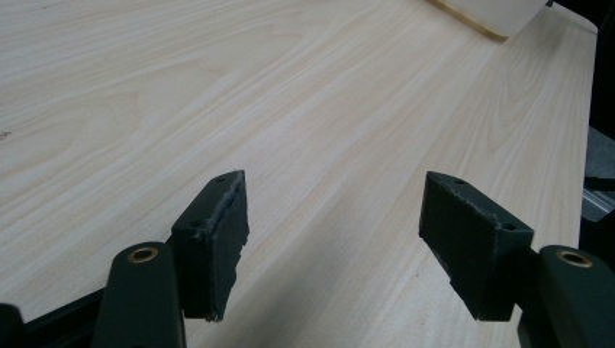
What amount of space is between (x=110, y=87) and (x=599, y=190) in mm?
1785

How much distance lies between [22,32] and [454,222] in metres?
0.243

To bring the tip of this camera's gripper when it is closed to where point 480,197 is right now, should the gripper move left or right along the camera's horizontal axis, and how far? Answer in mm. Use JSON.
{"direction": "right", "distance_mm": 36}

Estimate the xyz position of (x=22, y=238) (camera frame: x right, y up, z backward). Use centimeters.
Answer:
(-11.1, -2.5, -12.2)

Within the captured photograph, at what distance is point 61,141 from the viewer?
0.487 feet

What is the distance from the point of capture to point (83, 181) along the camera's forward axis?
5.51 inches

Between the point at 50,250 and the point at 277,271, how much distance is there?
90 millimetres

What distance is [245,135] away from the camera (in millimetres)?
179

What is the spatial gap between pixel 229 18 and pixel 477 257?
23.7 centimetres

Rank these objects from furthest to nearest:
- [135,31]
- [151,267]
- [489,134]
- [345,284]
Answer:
[489,134] → [135,31] → [345,284] → [151,267]

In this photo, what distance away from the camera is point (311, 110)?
0.203m

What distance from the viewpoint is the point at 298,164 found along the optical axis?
17.6cm

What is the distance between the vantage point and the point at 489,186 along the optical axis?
0.205m

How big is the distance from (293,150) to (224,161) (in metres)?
0.040

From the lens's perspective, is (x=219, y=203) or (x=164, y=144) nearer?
(x=219, y=203)

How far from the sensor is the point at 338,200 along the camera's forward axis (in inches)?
6.65

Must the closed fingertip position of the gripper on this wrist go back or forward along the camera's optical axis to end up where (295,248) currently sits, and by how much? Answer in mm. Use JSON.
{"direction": "forward", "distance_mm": 34}

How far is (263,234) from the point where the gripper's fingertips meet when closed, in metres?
0.050

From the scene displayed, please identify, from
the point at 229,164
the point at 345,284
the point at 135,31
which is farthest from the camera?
the point at 135,31

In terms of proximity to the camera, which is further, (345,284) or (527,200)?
(527,200)

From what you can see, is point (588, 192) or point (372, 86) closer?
point (372, 86)

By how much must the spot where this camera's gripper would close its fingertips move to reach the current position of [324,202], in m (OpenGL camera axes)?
(-0.001, -0.007, -0.053)

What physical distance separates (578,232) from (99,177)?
10.92 inches

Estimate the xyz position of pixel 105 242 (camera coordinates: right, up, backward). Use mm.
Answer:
(-83, -28, -128)

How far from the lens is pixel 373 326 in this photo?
136 mm

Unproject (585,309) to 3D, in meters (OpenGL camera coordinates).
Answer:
(0.045, -0.022, -0.051)

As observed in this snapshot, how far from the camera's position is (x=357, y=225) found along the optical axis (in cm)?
16.3
